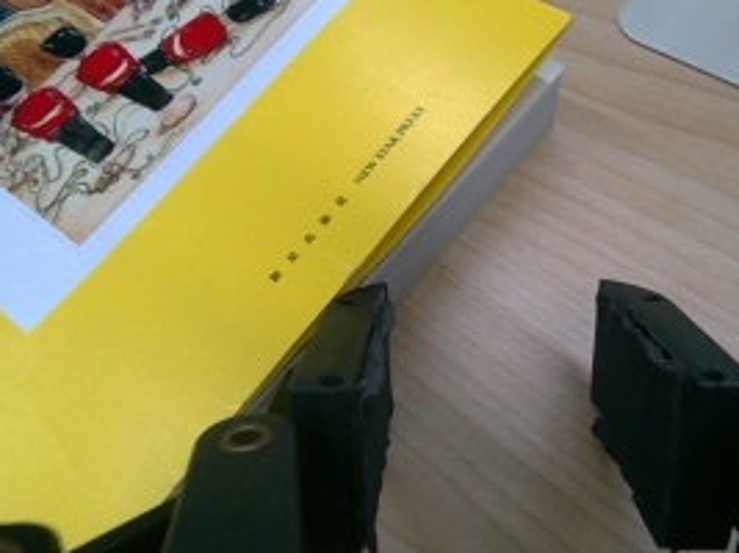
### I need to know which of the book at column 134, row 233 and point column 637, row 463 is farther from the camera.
The more distant is the book at column 134, row 233.

